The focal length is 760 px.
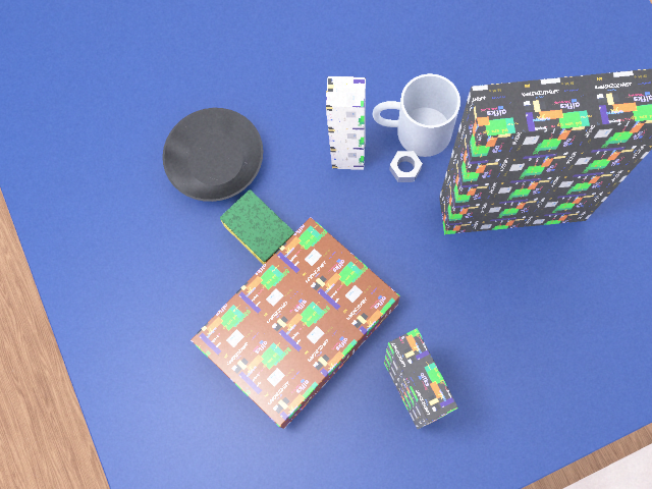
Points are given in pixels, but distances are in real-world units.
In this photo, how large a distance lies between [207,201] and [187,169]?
0.067 m

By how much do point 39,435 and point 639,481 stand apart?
126.2cm

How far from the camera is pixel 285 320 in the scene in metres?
0.959

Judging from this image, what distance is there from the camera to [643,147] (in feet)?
2.592

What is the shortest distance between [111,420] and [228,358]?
0.185m

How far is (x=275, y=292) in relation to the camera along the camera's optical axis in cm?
96.9

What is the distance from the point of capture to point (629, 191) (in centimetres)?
104.6

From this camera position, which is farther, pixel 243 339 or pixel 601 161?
pixel 243 339

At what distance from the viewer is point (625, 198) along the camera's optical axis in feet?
3.423

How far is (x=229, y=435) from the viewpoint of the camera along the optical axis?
98.0 centimetres

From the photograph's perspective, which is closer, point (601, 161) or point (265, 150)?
point (601, 161)

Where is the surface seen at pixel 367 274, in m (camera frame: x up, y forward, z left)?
(-0.038, 0.970, -0.053)

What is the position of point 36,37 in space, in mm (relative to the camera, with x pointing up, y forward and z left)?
(313, 1156, 437)

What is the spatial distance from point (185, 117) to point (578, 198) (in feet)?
1.785

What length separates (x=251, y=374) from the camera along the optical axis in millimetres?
942

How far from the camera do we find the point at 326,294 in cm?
96.5
